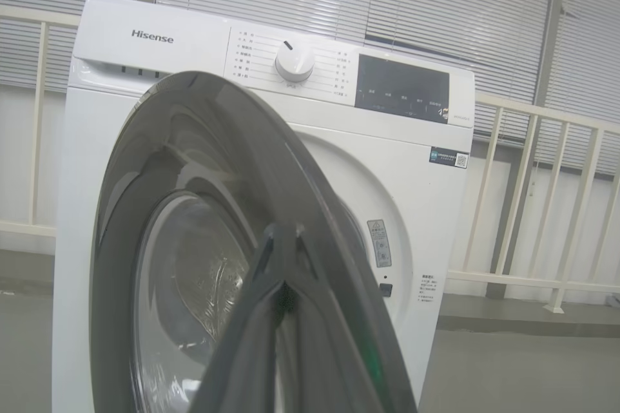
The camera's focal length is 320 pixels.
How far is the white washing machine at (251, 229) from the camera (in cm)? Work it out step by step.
Actual size ≈ 58.8 cm
Edge pixels: (58, 201), (449, 258)
Size in pixels = √((449 − 58)² + (258 − 201)²) = 395 px
Distance from the camera = focal length × actual size ÷ size in pixels = 320 × 58.8 ÷ 395 = 47.6 cm
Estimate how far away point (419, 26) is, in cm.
147.1
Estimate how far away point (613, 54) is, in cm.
156.5
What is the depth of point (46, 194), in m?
1.293
